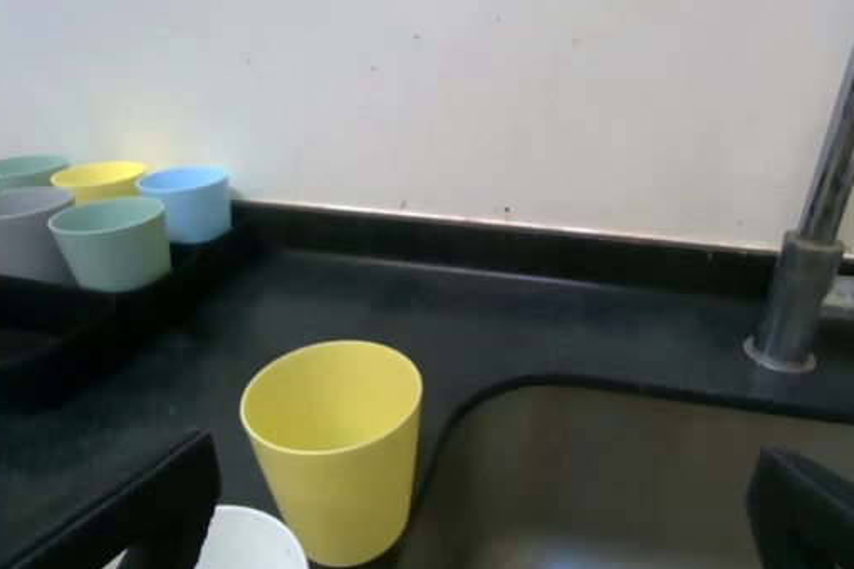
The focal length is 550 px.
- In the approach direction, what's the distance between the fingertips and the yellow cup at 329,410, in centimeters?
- 13.1cm.
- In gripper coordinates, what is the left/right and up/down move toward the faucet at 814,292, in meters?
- 0.206m right / 0.102m down.
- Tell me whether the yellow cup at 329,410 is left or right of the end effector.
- Left.
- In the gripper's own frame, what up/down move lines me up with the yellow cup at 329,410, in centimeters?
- 11.0cm down.
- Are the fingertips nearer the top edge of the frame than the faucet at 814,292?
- No.
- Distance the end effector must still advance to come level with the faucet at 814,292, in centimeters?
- 23.9cm.
